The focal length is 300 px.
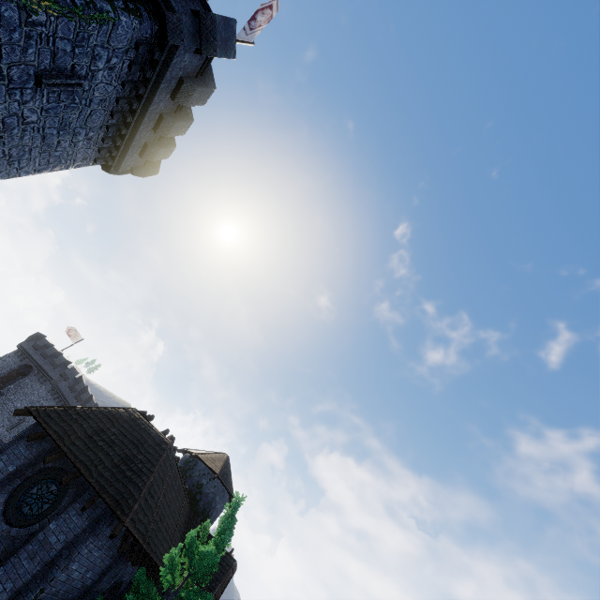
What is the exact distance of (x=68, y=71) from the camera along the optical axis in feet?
36.1

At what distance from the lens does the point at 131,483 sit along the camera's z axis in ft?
39.7

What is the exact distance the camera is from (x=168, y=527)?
1639 cm

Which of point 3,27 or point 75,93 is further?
point 75,93

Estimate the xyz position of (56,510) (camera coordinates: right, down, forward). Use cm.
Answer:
(-897, 776, 1106)

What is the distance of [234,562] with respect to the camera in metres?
20.7

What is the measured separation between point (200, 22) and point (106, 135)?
759cm

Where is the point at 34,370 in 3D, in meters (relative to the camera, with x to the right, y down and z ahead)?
(-38.23, 10.18, 43.16)

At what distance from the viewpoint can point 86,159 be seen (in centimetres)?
1667

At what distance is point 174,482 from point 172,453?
8.53 feet

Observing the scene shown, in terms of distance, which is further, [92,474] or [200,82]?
[200,82]

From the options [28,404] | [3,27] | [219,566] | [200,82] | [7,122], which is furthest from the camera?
[28,404]

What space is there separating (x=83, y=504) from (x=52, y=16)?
15923mm

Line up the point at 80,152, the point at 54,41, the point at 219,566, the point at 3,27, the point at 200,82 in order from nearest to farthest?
the point at 3,27 → the point at 54,41 → the point at 200,82 → the point at 80,152 → the point at 219,566

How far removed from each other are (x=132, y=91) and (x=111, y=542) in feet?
61.9

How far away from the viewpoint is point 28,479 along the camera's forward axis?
38.6 feet

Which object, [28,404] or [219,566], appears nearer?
[219,566]

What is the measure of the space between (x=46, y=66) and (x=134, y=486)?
1577 centimetres

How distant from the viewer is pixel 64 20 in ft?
30.4

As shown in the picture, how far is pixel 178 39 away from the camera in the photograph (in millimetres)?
11578

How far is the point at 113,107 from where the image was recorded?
1393 centimetres

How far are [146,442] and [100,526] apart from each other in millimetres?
3656

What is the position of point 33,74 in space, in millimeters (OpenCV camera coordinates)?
(-9238, -7809, 10391)
